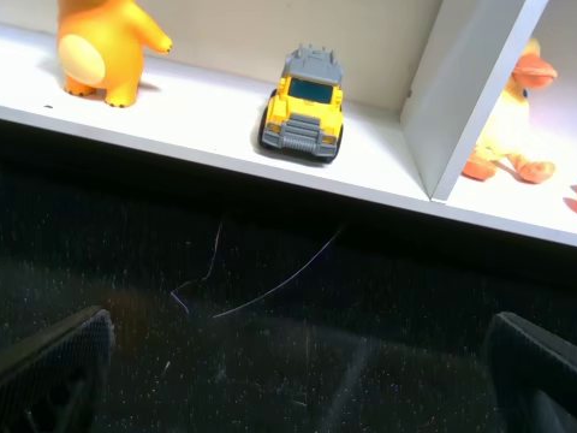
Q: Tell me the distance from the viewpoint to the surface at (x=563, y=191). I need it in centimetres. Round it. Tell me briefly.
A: The surface at (x=563, y=191) lies at roughly 35 cm from the camera.
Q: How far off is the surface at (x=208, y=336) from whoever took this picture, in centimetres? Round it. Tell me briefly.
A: The camera is separated from the surface at (x=208, y=336) by 26 cm.
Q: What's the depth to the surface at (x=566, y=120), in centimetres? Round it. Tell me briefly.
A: The depth of the surface at (x=566, y=120) is 41 cm.
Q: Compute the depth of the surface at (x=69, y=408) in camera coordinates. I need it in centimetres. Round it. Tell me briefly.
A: The range from the camera to the surface at (x=69, y=408) is 8 cm.
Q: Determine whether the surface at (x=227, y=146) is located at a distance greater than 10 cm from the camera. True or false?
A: true
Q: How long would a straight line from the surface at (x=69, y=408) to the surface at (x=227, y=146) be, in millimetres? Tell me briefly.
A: The surface at (x=69, y=408) and the surface at (x=227, y=146) are 231 mm apart.
